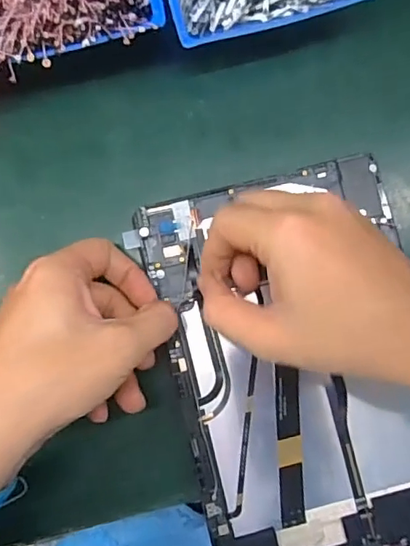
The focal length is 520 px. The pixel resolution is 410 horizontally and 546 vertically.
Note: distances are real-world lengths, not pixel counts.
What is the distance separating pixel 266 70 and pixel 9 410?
24.5cm

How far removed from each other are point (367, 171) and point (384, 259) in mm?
89

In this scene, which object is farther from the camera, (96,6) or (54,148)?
(54,148)

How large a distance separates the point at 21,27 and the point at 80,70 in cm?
4.2

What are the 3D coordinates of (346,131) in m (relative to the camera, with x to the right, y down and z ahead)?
(0.090, -0.090, 0.323)

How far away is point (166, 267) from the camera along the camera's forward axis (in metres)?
0.312

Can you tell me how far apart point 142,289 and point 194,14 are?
164 mm

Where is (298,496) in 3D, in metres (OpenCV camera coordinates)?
(0.055, 0.128, 0.302)

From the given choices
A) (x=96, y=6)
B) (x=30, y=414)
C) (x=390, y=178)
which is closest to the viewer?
(x=30, y=414)

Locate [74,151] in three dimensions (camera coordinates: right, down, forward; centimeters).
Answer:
(-8.1, -7.7, 33.1)

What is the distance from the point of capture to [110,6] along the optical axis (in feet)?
0.951

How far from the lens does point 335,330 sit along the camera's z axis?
0.235 metres

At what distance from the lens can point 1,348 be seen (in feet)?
0.792

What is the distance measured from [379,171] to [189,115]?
0.408ft

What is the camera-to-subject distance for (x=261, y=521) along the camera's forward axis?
0.303 meters

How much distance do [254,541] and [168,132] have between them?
0.815 ft

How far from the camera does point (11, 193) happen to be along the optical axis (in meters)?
0.333

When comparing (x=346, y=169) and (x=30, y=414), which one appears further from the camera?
(x=346, y=169)

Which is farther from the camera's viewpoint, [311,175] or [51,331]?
[311,175]

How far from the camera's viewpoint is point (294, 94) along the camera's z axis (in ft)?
1.071

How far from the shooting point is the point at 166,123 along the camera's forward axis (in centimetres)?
32.7

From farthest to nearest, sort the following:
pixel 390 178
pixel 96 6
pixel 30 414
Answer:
pixel 390 178 > pixel 96 6 > pixel 30 414

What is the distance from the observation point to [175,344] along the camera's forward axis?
12.17 inches
